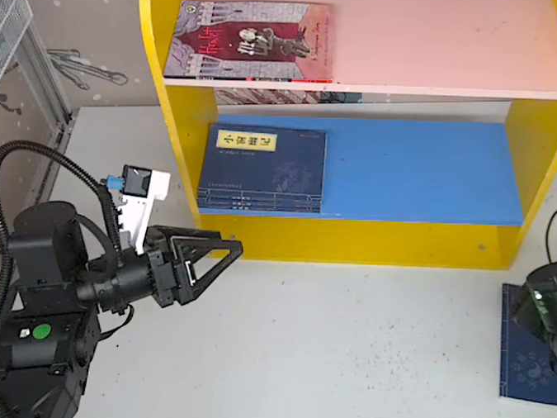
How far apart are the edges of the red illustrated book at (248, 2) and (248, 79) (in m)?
0.12
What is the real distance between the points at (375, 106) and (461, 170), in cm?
34.9
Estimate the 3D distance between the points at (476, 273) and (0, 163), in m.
0.72
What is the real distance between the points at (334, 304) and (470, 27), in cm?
47.1
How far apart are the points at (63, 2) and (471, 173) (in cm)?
77.9
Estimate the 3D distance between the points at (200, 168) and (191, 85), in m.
0.23
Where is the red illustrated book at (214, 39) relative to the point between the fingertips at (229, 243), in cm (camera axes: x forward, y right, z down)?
3.7, -2.5, -24.4
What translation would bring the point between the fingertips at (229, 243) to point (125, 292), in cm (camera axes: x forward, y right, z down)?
-7.5, -9.8, 4.0
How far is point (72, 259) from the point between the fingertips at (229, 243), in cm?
17.8
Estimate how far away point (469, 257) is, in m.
0.99
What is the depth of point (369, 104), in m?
1.25
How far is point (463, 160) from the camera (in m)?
0.96
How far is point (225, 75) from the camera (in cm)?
69.6
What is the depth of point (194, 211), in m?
0.91
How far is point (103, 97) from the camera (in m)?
1.24
